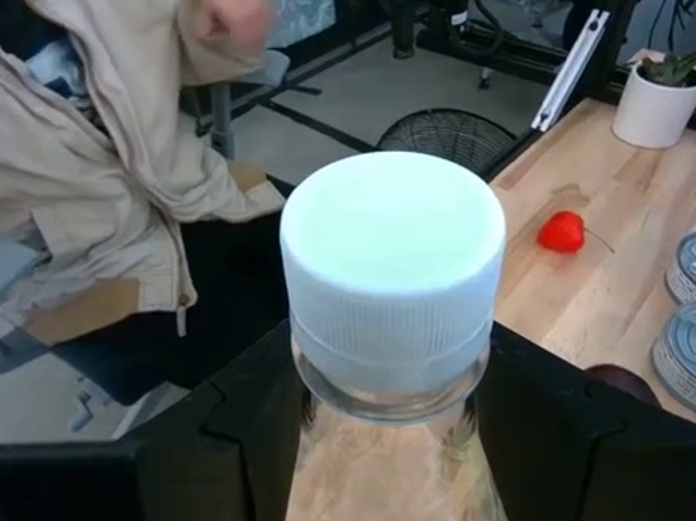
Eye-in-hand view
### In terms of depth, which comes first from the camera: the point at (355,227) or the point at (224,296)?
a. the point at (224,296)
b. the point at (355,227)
b

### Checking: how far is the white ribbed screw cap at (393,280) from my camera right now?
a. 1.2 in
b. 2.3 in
b

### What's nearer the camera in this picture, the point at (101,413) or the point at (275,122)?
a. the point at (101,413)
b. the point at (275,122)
a

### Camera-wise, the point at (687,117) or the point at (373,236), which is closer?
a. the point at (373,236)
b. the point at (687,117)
a

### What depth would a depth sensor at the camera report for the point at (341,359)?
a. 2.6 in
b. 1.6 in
a

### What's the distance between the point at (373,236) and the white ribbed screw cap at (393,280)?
0.3 in

